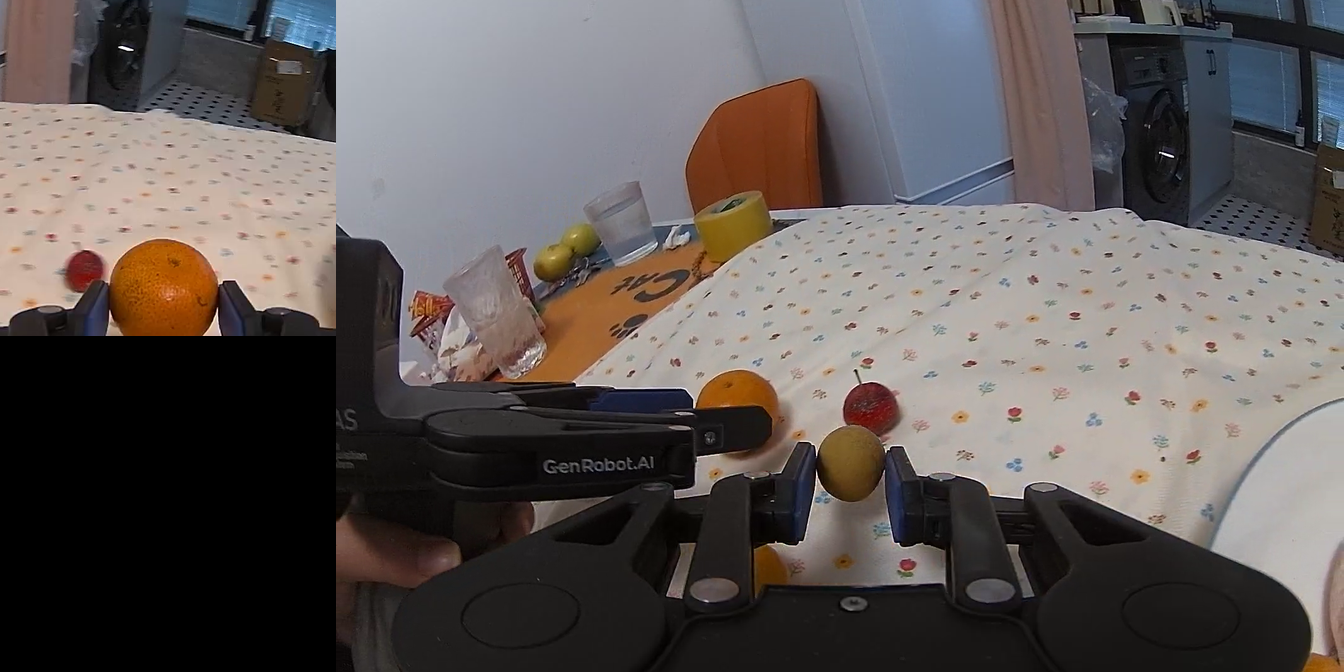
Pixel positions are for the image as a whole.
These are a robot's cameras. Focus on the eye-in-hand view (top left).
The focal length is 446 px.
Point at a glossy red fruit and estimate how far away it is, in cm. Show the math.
Position in the image: (84, 269)
Opposite edges: (65, 282), (101, 257)
Apparent size = √((101 − 65)² + (282 − 257)²) = 44 px
Actual size ≈ 2.7 cm
Depth = focal length × actual size / apparent size = 446 × 2.7 / 44 = 27.4 cm
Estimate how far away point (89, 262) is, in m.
0.266
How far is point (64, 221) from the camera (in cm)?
31.5
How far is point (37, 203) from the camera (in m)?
0.333
